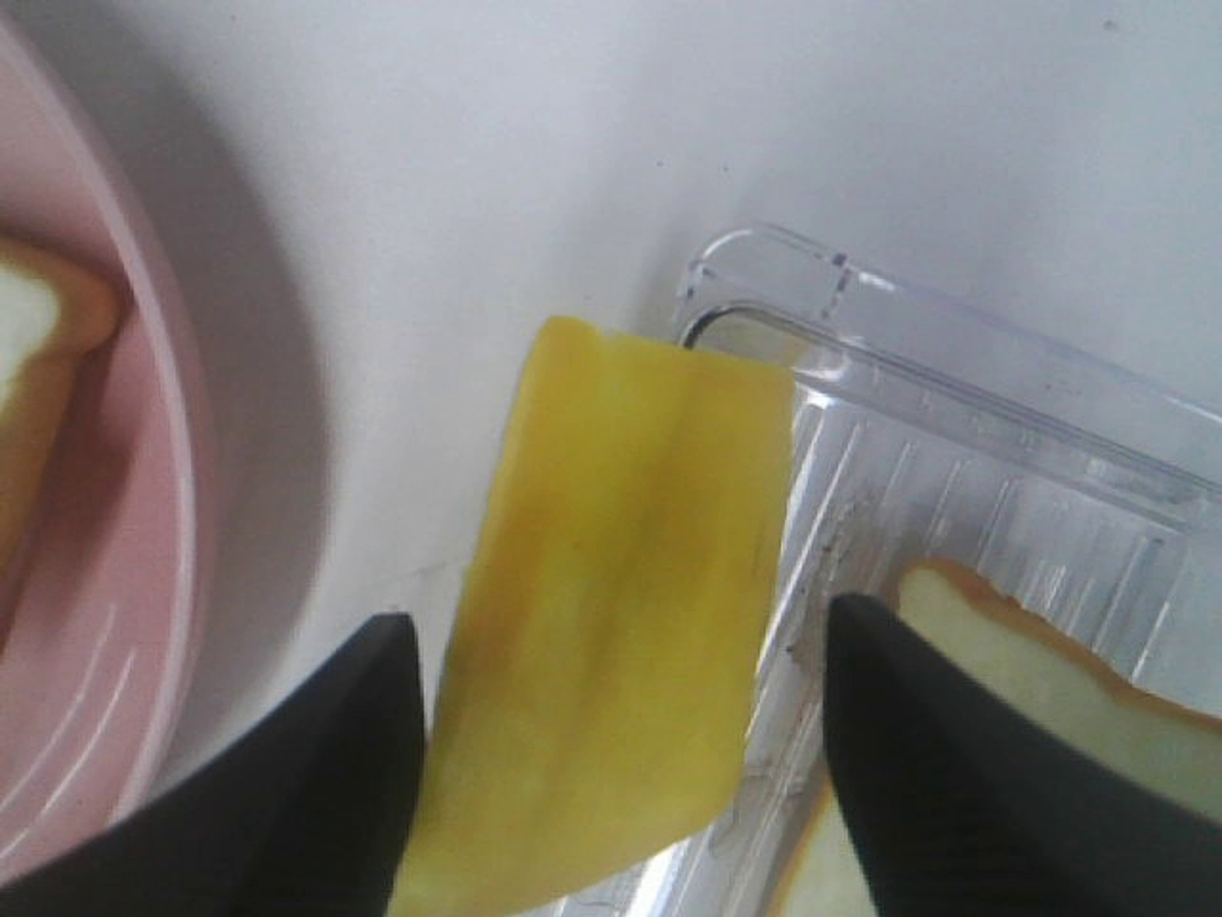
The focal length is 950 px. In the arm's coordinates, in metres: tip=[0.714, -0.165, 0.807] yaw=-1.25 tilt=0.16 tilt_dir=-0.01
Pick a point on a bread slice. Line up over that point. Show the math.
Bread slice: pixel (58, 306)
Where the gripper would land: (606, 638)
Gap right in the picture ≈ -0.081 m
Gap up in the picture ≈ 0.042 m
Picture right, in the arm's axes = (cos(yaw), sin(yaw)) = (cos(-1.25), sin(-1.25)) = (0.315, -0.949)
Picture up, in the arm's axes = (-sin(yaw), cos(yaw)) = (0.949, 0.315)
Move = gap right × picture right + gap up × picture up = -0.081 × (0.315, -0.949) + 0.042 × (0.949, 0.315) = (0.014, 0.090) m
New position = tip + move = (0.714, -0.165) + (0.014, 0.090) = (0.728, -0.075) m
Distance to move = √(0.014² + 0.090²) = 0.091 m
Lined up before moving (within 0.02 m)? 0.091 ≥ 0.02, so no
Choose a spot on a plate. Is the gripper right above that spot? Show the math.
Plate: pixel (104, 591)
Where the gripper would land: (606, 638)
Gap right in the picture ≈ -0.084 m
Gap up in the picture ≈ -0.009 m, after correcting for the viewing angle (in raw pixels, the point is above the landing spot)
Picture right, in the arm's axes = (cos(yaw), sin(yaw)) = (cos(-1.25), sin(-1.25)) = (0.315, -0.949)
Picture up, in the arm's axes = (-sin(yaw), cos(yaw)) = (0.949, 0.315)
Move = gap right × picture right + gap up × picture up = -0.084 × (0.315, -0.949) + (-0.009) × (0.949, 0.315) = (-0.035, 0.077) m
New position = tip + move = (0.714, -0.165) + (-0.035, 0.077) = (0.679, -0.088) m
Distance to move = √((-0.035)² + 0.077²) = 0.085 m
Lined up (within 0.02 m)? 0.085 ≥ 0.02, so no
